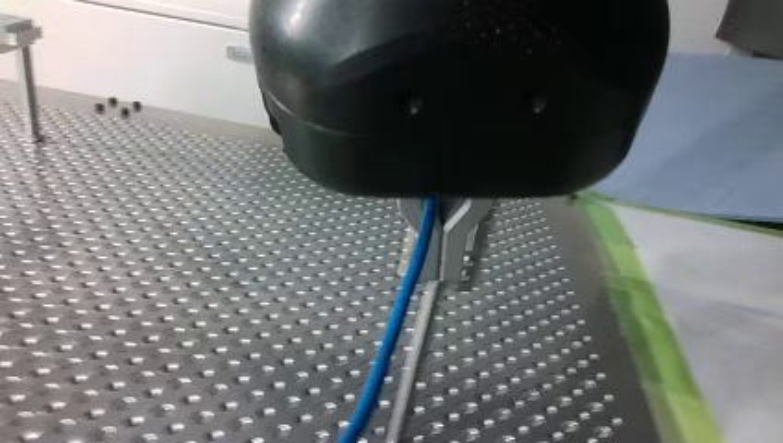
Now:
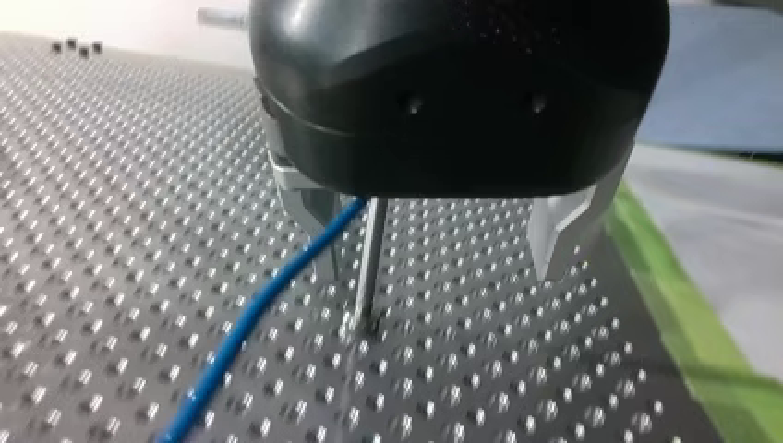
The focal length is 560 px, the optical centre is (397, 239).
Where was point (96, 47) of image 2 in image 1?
[136, 106]
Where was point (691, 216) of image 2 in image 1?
[698, 305]
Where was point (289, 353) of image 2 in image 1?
out of view
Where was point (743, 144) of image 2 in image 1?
[744, 213]
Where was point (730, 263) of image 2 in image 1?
[732, 362]
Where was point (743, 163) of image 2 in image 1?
[744, 231]
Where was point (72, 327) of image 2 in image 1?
out of view
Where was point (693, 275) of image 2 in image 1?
[697, 380]
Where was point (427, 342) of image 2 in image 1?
out of view
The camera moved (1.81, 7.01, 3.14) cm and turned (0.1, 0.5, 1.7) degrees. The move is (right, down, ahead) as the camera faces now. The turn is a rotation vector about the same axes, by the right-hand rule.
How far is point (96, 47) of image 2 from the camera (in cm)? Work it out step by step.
Same point in image 1: (136, 106)
Lens distortion: small
Without the rotation = (136, 106) rotated by (-0.1, -0.5, -1.7) degrees = (126, 114)
Parallax in y = 114 - 47 = 67 px
Pixels from centre = 114 - 239 = -125 px
Depth = (focal length * move down - pixels from centre * move ahead) / parallax = (560 * 7.01 - (-125) * 3.14) / 67 = (3925.6 - (-392.5)) / 67 = 4318.1 / 67 = 64.4 cm
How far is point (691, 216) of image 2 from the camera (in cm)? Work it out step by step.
Same point in image 1: (698, 305)
Lens distortion: small
Without the rotation = (698, 305) rotated by (-0.1, -0.5, -1.7) degrees = (694, 297)
Parallax in y = 297 - 216 = 81 px
Pixels from centre = 297 - 239 = 58 px
Depth = (focal length * move down - pixels from centre * move ahead) / parallax = (560 * 7.01 - 58 * 3.14) / 81 = (3925.6 - 182.12) / 81 = 3743.48 / 81 = 46.2 cm
